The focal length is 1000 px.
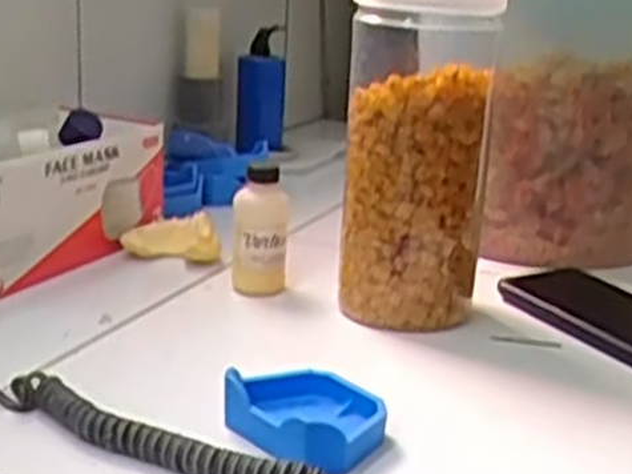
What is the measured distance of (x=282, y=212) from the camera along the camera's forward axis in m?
0.650

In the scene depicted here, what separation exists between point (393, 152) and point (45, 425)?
0.248m

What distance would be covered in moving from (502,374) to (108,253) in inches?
11.98

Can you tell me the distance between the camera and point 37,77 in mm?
896

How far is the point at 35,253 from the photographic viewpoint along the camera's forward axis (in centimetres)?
65.4

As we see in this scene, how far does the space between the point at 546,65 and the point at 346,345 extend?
0.877ft

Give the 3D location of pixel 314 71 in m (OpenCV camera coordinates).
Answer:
(-0.001, -0.209, 1.281)

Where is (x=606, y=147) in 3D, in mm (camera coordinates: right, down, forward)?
(213, -66, 731)

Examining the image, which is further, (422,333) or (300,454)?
(422,333)

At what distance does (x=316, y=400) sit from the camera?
1.662 ft

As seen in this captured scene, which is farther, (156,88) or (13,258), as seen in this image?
(156,88)

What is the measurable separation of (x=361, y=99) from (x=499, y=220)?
20.7 cm

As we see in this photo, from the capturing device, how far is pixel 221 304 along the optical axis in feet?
2.208

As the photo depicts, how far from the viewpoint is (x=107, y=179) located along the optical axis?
0.712 meters

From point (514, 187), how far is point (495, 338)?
17.1 centimetres

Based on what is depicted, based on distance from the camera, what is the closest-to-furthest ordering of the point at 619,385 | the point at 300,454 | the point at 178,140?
the point at 300,454 < the point at 619,385 < the point at 178,140

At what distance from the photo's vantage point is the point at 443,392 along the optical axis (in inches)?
22.09

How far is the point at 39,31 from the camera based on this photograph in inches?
34.51

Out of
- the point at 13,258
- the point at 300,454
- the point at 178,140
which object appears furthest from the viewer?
the point at 178,140

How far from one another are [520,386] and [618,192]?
24.9 cm

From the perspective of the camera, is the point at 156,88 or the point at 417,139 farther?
the point at 156,88

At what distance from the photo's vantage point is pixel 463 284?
2.068ft

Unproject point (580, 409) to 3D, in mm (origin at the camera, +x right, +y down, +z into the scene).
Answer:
(144, 94, 535)
